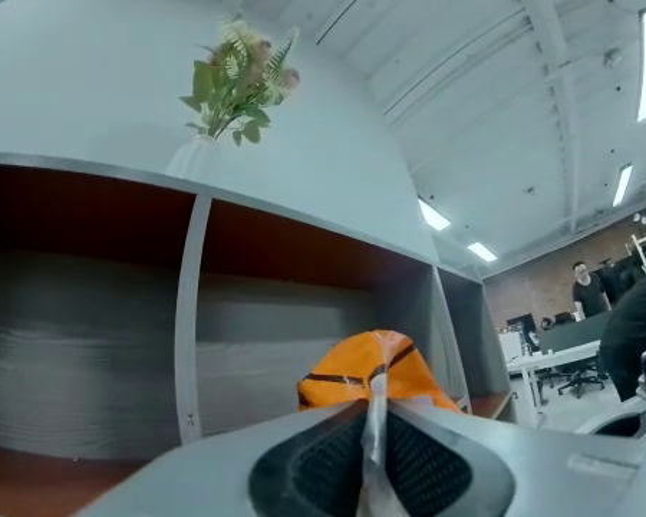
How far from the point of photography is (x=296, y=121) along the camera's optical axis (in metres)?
0.526

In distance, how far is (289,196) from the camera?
39.1 cm

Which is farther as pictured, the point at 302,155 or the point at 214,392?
the point at 302,155

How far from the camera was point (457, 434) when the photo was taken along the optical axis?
0.047m

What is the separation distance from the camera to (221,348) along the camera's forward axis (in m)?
0.226

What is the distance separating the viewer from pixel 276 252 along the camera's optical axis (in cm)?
23.9

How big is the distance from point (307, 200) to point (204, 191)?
268mm

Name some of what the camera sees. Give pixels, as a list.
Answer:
- pack (375, 369)

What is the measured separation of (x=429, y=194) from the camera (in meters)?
2.432

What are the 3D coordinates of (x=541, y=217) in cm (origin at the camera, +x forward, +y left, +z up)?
(262.2, -366.0, 89.6)

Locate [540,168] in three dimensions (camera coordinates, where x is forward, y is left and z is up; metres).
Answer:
(1.858, -2.602, 1.280)

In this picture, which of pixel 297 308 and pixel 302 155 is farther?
pixel 302 155

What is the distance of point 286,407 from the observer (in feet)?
0.745

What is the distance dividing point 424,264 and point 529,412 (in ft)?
10.101

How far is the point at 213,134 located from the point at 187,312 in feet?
0.795

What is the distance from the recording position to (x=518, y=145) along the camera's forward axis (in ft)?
5.534

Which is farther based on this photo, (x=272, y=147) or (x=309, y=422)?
(x=272, y=147)

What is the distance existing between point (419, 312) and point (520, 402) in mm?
3444
